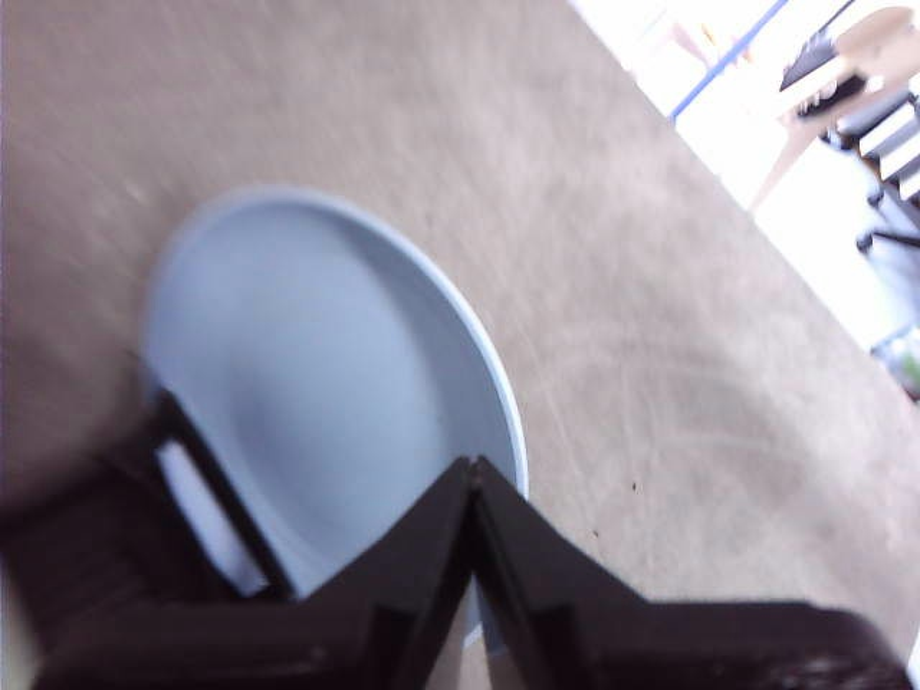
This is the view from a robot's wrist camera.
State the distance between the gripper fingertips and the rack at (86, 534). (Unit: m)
0.267
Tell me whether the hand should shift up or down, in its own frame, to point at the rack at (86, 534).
down
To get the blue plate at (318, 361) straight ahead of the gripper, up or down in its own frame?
down
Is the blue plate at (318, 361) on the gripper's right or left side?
left
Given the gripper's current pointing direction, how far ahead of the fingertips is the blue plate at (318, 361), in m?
0.163
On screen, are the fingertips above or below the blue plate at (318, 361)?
below
